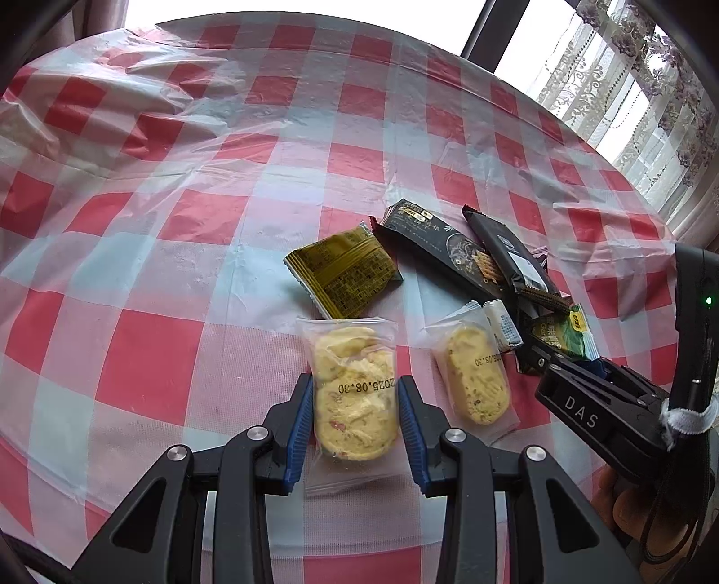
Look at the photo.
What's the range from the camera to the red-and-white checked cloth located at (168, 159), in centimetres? Looks like 19.6 cm.
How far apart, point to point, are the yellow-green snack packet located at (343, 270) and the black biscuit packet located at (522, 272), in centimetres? My estimate is 12.5 cm.
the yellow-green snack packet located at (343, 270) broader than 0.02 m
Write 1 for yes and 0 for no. 1
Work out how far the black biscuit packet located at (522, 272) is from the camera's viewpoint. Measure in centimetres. The depth is 16.7 cm.
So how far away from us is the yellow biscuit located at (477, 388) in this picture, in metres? That's 0.135 m.
